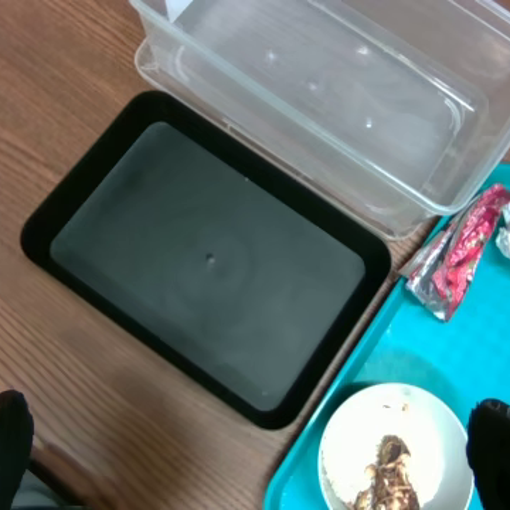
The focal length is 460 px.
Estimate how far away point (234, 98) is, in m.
0.408
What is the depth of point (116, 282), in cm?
40.5
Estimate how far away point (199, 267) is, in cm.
41.2
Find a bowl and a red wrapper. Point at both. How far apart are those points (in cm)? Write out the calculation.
Bowl: at (390, 410), depth ~ 38.4 cm
Red wrapper: at (438, 271), depth ~ 40.1 cm
Difference in the image plane ~ 12.5 cm
Depth difference = 40.1 - 38.4 = 1.7 cm
Total distance = sqrt(difference in the image plane**2 + depth difference**2) = sqrt(12.5**2 + 1.7**2) = 12.6 cm
